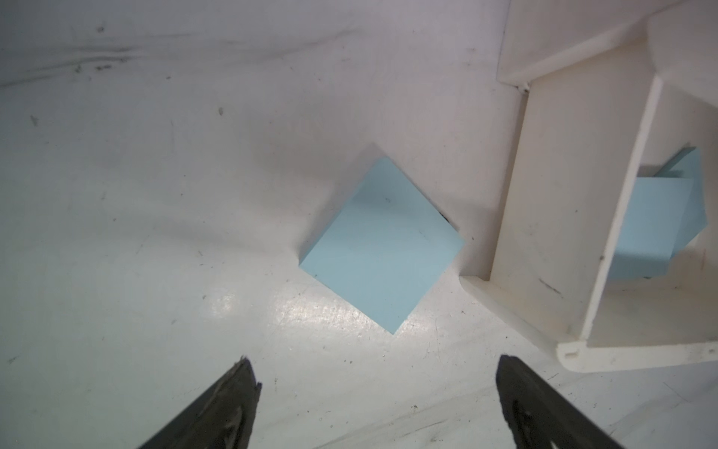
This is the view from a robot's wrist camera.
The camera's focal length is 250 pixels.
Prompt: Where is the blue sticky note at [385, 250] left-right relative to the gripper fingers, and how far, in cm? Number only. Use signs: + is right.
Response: +0.9

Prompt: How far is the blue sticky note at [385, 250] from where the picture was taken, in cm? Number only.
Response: 15.3

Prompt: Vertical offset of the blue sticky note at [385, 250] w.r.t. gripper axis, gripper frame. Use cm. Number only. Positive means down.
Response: -0.6

